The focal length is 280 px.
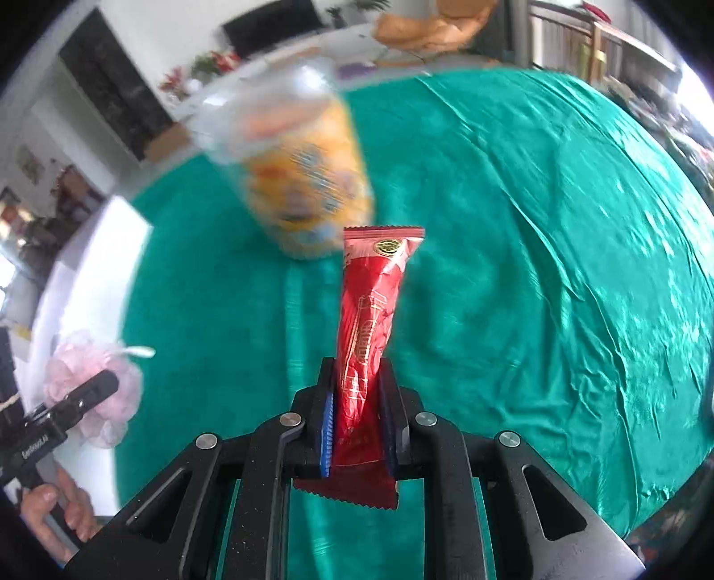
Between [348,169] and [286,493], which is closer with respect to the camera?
[286,493]

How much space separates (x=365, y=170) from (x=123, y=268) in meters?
0.385

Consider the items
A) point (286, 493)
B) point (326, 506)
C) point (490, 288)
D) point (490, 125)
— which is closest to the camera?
point (286, 493)

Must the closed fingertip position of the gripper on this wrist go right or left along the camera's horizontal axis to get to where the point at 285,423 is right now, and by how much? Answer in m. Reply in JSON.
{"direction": "left", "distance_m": 0.021}

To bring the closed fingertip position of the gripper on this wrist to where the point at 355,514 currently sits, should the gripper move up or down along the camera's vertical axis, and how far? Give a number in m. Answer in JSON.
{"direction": "down", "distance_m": 0.104}

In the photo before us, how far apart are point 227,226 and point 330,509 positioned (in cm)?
30.6

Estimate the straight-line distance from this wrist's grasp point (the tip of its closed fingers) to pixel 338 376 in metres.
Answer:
0.032

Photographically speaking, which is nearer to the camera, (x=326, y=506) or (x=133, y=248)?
(x=326, y=506)

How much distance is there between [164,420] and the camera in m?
0.204

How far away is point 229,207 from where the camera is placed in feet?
1.038

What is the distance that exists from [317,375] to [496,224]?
0.187 meters

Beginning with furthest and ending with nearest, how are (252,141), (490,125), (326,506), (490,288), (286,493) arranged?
(490,125)
(490,288)
(326,506)
(252,141)
(286,493)

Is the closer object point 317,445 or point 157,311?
point 317,445

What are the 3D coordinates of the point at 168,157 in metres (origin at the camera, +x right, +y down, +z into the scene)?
(-1.943, -1.459, 2.126)

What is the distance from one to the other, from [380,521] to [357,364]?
124 millimetres

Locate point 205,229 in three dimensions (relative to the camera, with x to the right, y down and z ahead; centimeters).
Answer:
(-19.0, -8.6, 31.1)

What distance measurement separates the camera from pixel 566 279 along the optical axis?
0.539ft

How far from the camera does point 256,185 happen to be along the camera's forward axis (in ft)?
0.492

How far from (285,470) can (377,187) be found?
0.826 feet

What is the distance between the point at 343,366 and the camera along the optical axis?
9.9 centimetres

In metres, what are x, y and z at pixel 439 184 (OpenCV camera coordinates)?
(0.082, -0.106, 0.238)

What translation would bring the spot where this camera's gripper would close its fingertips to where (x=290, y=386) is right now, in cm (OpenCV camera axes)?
(-4.7, 2.9, 6.0)

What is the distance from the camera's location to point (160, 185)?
1.505ft

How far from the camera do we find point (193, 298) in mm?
261

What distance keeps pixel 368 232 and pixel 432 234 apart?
11.5 cm

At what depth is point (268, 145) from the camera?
0.410 ft

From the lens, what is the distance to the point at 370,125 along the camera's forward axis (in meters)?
0.319
